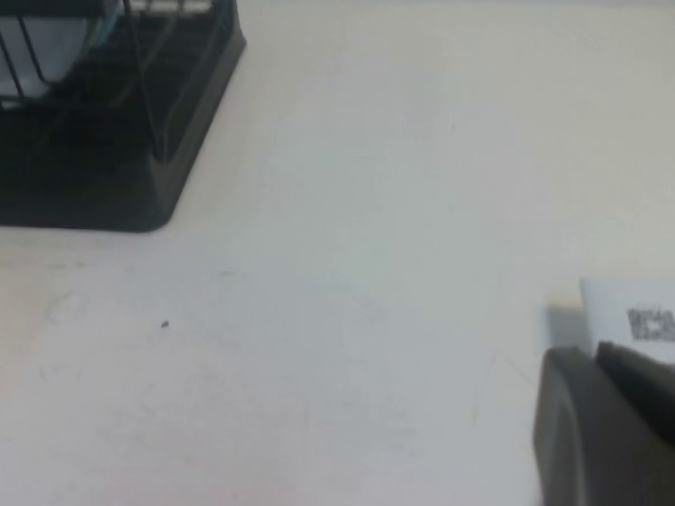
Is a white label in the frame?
yes
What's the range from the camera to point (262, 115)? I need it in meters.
0.530 m
